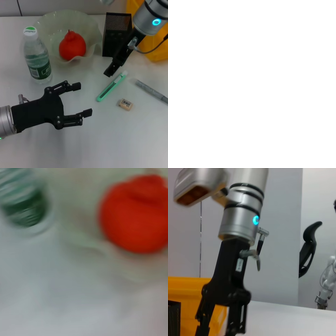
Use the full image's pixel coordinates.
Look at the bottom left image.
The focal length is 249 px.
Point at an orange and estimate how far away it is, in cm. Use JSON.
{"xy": [139, 214], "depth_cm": 24.4}
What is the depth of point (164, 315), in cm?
26.7
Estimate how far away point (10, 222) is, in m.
0.322
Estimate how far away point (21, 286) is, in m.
0.294
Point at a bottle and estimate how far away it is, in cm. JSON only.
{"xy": [20, 198], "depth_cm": 24.2}
